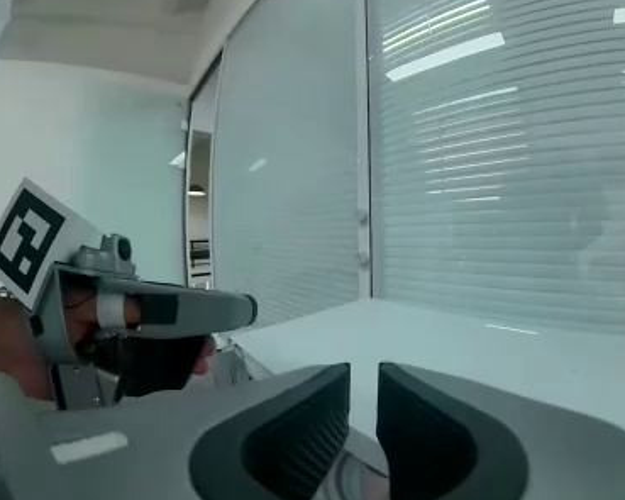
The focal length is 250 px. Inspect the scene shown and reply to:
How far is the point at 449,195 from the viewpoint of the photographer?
436 millimetres

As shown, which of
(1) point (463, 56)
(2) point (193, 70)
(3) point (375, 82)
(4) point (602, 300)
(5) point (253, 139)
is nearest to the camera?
(4) point (602, 300)

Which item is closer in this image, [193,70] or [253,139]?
[253,139]

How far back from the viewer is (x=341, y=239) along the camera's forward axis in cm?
67.0

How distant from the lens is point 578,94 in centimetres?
23.0

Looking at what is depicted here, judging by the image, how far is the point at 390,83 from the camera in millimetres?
523

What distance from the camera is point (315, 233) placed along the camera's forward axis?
0.757 meters

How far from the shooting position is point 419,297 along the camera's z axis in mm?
498

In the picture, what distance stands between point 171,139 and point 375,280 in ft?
8.460

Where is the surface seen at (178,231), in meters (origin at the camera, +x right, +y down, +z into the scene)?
(-1.310, -0.173, 2.455)

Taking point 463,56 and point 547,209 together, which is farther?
point 463,56

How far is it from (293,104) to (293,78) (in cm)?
10.8

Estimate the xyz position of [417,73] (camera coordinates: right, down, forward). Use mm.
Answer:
(217, -397, 465)

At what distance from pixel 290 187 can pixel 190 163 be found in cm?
199.5

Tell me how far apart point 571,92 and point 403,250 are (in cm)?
44.2

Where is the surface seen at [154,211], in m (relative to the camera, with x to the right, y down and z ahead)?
(-1.495, -0.352, 2.316)

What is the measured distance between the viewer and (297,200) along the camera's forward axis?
823mm

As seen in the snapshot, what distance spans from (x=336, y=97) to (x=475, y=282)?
1.987ft

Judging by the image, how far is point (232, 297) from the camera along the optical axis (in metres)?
0.180

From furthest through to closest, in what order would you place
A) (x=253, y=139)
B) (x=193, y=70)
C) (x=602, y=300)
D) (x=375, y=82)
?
(x=193, y=70) → (x=253, y=139) → (x=375, y=82) → (x=602, y=300)

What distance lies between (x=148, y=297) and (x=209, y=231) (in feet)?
5.264

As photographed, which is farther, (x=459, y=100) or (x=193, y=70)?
(x=193, y=70)

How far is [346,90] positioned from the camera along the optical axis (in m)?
0.626
